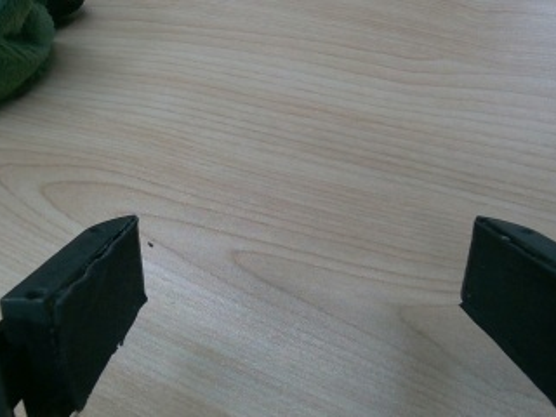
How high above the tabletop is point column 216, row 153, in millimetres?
0 mm
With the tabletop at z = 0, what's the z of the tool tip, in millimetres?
24 mm
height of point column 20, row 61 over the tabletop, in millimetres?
19 mm
